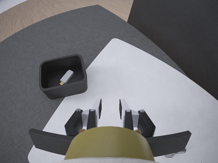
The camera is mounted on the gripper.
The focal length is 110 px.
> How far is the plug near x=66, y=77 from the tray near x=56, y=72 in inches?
about 1.3 inches
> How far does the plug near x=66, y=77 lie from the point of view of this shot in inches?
about 8.6 inches
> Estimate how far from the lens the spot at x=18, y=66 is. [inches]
about 8.7 inches
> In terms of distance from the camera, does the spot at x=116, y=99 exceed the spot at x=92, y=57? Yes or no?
no
